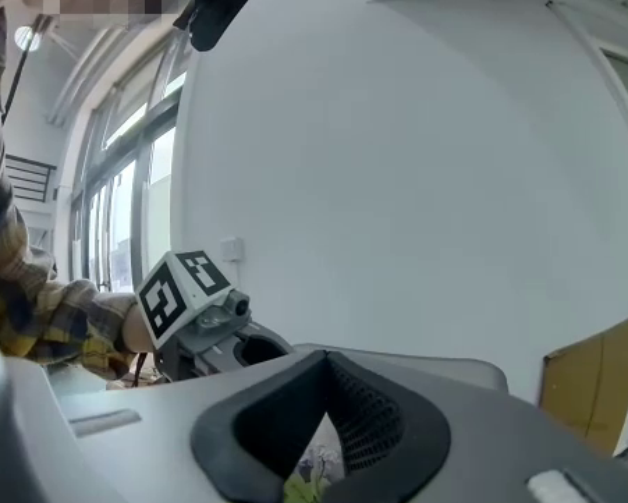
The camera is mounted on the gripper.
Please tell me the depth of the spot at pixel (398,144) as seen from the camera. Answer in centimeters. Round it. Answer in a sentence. The depth is 60 centimetres.
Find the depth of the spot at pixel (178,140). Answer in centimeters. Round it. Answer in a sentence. I'd say 92 centimetres.
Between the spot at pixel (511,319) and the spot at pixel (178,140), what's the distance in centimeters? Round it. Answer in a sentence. The distance is about 157 centimetres.
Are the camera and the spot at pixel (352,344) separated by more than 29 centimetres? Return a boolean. true
